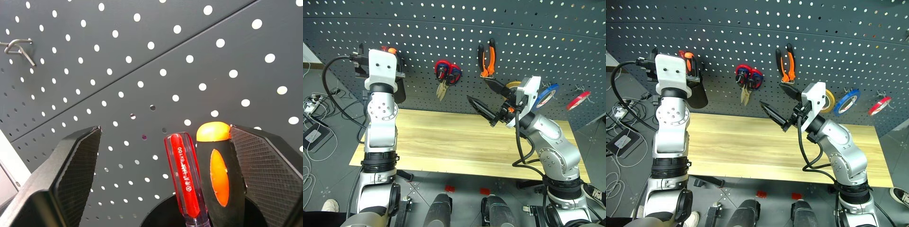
So how far away from us is the orange-and-black handle at (218, 170) in this picture in inches? No need to be exact.
4 in or so.

So how far away from us is the red-handled screwdriver at (185, 175) in this picture in inches? No need to be exact.
5 in or so.

So how far away from us is the surface at (29, 28) in this picture in inches? No need to be exact.
8 in or so.

So how far away from us is the surface at (155, 160) in this picture in inches? No need to be exact.
8 in or so.

So how far away from us is the surface at (189, 123) in this picture in inches? No need to be exact.
7 in or so.

So how far away from us is the surface at (258, 179) in this picture in inches? No need to be exact.
3 in or so.

